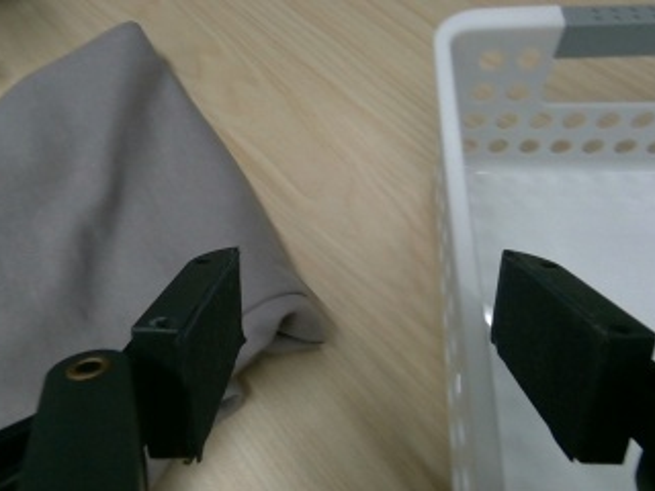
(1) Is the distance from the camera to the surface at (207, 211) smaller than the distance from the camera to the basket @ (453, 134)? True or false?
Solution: false
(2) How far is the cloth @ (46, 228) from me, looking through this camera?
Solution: 18.1 cm
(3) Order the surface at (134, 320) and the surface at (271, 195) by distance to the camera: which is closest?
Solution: the surface at (134, 320)
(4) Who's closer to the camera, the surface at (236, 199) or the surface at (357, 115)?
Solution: the surface at (236, 199)
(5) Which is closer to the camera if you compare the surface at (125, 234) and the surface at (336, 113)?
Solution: the surface at (125, 234)
